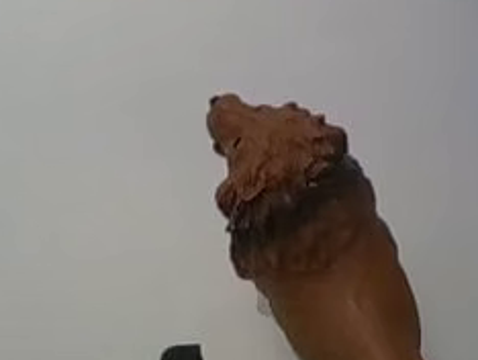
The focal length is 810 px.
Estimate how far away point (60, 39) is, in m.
0.247
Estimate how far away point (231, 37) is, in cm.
24.5
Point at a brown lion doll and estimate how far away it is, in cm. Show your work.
Location: (333, 293)
Endpoints: (281, 330), (408, 277)
Apparent span = sqrt((408 - 281)^2 + (330 - 277)^2) = 138 px
Real span ≈ 2.6 cm
Distance from the camera = focal length * real span / apparent span = 810 * 2.6 / 138 = 15.3 cm
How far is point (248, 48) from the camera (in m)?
0.244
